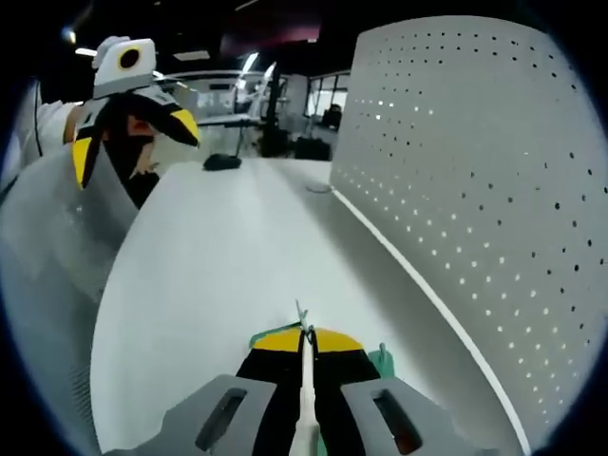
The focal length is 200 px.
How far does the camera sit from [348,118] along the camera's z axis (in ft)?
1.111

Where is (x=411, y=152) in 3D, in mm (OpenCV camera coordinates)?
(136, -108, 222)

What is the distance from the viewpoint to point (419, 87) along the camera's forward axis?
180 mm

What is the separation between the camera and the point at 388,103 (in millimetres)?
238

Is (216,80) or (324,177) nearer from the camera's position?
(324,177)

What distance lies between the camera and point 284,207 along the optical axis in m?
0.336

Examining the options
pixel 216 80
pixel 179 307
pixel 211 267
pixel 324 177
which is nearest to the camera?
pixel 179 307

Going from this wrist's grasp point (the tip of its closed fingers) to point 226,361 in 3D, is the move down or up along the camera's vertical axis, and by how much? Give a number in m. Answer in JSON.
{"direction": "down", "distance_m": 0.042}

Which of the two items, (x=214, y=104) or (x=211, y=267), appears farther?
(x=214, y=104)

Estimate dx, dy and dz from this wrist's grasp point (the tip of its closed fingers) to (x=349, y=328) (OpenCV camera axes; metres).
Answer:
(0.027, 0.030, 0.042)

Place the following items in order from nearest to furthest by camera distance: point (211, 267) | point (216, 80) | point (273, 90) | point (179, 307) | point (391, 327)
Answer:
point (179, 307), point (391, 327), point (211, 267), point (273, 90), point (216, 80)

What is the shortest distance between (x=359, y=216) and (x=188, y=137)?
0.295 meters

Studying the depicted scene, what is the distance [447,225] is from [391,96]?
20.3cm

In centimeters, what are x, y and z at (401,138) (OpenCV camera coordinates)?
(12.9, -13.3, 23.2)

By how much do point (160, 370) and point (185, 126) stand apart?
207 millimetres

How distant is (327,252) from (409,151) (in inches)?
6.86

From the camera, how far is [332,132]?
2.324 meters

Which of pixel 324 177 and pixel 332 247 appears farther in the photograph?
pixel 324 177

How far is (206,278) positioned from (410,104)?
0.327 metres

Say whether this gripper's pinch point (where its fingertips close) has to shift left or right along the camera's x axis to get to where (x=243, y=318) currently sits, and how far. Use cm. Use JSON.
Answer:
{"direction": "left", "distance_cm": 6.7}

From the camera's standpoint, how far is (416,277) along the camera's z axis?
236 millimetres

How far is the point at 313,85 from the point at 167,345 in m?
5.821

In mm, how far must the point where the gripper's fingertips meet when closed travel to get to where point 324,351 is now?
48

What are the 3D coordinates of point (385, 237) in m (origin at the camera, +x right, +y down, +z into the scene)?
(0.117, 0.004, 0.290)

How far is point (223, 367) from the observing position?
11.9 centimetres

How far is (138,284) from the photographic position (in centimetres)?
15.3

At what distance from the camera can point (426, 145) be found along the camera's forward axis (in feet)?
0.650
